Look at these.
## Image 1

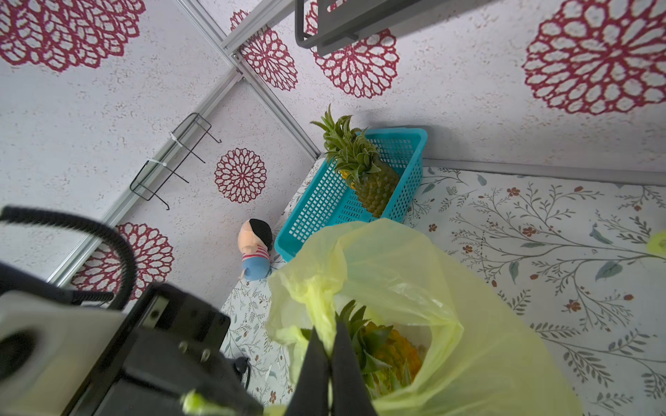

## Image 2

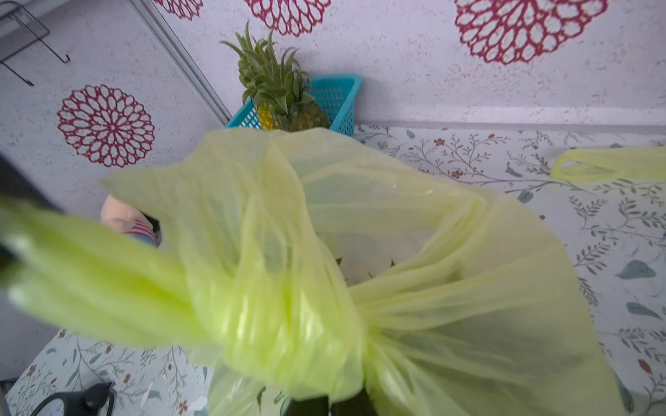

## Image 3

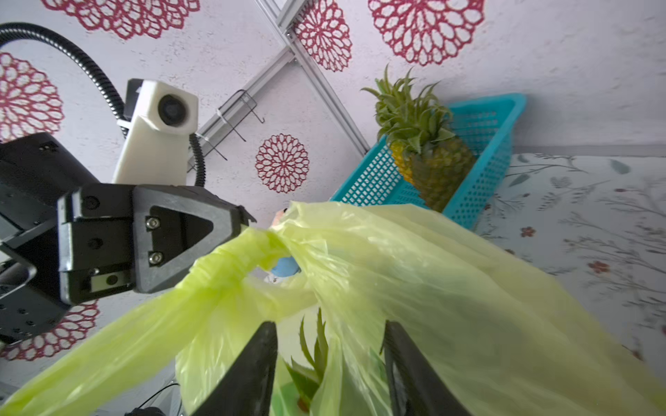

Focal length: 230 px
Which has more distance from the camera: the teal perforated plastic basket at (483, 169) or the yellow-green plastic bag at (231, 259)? teal perforated plastic basket
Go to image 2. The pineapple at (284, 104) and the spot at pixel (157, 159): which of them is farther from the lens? spot at pixel (157, 159)
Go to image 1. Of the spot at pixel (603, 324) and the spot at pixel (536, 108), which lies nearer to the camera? spot at pixel (603, 324)
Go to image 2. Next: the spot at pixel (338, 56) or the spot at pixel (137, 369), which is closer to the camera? spot at pixel (137, 369)
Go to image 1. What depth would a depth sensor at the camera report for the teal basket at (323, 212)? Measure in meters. 0.633
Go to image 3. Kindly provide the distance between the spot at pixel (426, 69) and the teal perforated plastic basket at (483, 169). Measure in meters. 0.259
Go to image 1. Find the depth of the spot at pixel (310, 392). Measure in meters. 0.061
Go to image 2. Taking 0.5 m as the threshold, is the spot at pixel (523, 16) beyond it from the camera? Nope
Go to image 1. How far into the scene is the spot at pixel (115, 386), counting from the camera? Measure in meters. 0.125
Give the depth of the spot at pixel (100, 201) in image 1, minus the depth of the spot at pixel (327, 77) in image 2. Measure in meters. 0.104
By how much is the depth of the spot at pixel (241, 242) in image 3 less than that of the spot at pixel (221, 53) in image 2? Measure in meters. 0.457
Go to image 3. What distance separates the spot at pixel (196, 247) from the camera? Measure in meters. 0.142
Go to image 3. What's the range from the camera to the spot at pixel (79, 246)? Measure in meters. 0.136
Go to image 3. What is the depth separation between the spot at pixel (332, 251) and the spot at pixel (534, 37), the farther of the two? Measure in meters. 0.198
